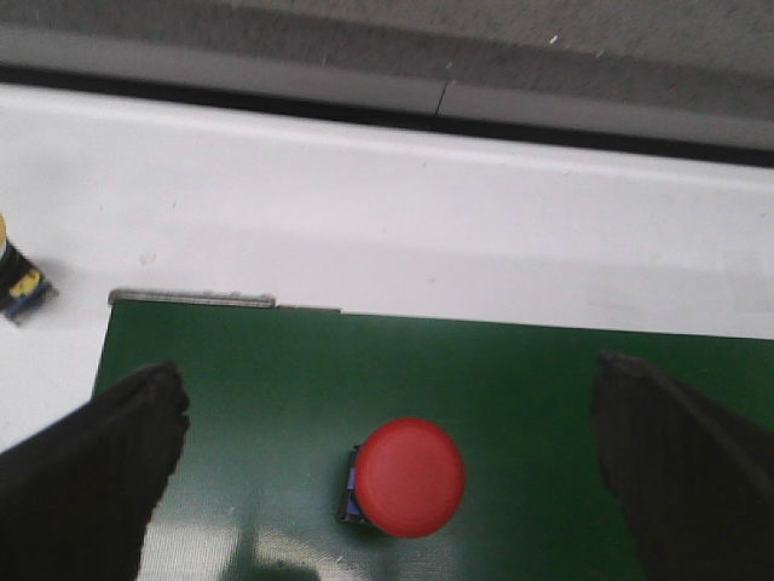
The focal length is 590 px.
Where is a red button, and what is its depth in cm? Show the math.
Position in the image: (409, 471)
Edge pixels: (356, 477), (465, 477)
Size in pixels = 465 − 356 = 109 px
Physical size ≈ 3.5 cm
Distance from the camera = focal length × physical size / size in pixels = 590 × 3.5 / 109 = 18.9 cm
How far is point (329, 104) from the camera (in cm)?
42.8
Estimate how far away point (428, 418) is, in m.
0.281
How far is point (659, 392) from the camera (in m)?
0.085
